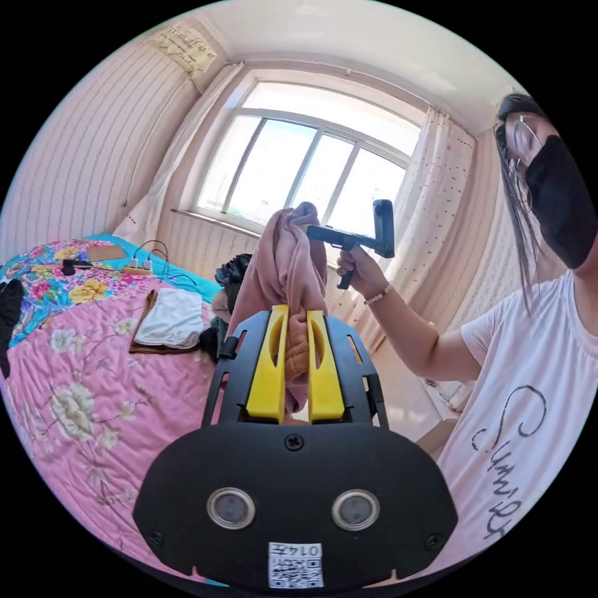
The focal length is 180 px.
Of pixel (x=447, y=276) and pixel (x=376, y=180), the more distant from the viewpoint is pixel (x=376, y=180).
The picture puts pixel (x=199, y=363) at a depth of 473 mm.
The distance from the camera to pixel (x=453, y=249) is 1015 mm.
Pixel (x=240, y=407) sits 60 mm from the camera.
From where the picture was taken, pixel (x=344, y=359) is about 82 mm away.
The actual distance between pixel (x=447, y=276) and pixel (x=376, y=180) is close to 1006 mm.
